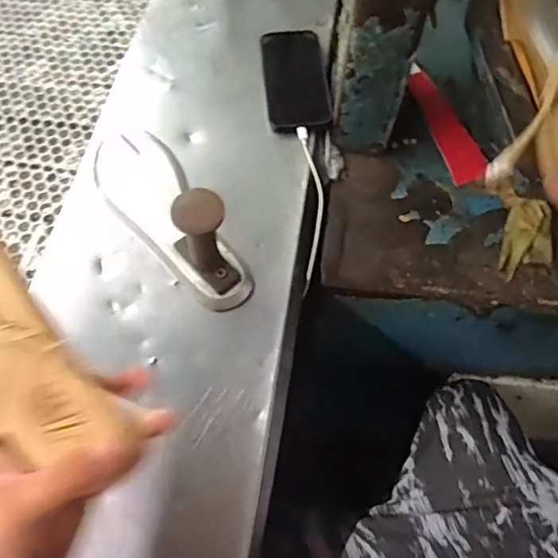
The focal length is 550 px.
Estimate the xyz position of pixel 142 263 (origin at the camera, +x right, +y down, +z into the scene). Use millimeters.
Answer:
(-131, -15, 534)

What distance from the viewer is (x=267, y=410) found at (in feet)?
1.560

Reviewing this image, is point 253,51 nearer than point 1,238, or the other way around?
point 1,238

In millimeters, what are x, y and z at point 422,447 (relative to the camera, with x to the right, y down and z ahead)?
(172, 203, 666)

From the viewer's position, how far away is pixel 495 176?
1.125ft

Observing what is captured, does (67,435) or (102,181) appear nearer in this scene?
(67,435)

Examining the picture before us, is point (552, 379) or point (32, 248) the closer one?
point (32, 248)

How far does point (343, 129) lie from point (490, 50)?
0.168 meters

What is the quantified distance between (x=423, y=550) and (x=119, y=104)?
0.572 metres

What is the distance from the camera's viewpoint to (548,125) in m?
0.419

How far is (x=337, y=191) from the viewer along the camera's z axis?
63.1 cm

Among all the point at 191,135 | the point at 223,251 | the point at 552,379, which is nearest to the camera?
the point at 223,251

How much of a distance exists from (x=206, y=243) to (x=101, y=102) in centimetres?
27.7

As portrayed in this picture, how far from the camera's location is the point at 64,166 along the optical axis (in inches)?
24.32

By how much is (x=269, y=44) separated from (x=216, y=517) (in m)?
0.531

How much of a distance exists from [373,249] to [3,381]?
1.315 feet

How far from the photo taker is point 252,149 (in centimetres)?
60.2

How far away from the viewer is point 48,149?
0.627 m

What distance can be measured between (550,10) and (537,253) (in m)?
0.244

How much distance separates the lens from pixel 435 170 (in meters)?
0.652

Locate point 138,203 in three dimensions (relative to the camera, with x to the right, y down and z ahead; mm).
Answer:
(-142, -77, 560)

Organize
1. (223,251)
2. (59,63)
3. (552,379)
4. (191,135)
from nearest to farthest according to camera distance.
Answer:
(223,251)
(191,135)
(59,63)
(552,379)

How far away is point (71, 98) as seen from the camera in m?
0.661
